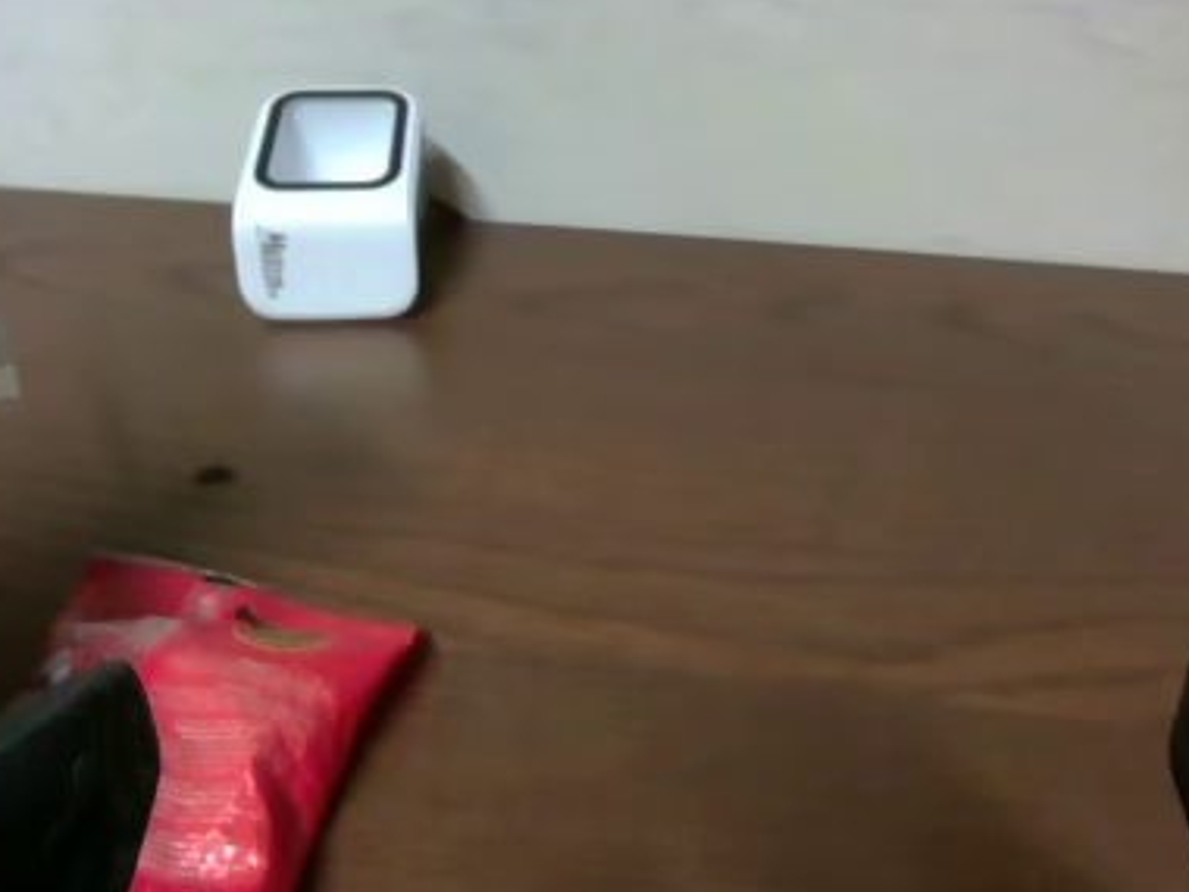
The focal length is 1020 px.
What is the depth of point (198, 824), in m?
0.234
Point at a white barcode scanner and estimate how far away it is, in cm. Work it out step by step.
Position in the image: (326, 205)
Endpoints: (236, 203), (420, 203)
Size in pixels = 420 − 236 = 184 px
Real size ≈ 8.6 cm
Distance from the camera = focal length × real size ÷ size in pixels = 1020 × 8.6 ÷ 184 = 47.7 cm
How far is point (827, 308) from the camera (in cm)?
53.2
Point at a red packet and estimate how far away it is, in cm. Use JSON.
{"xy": [264, 668], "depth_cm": 27.1}
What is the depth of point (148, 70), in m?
0.603
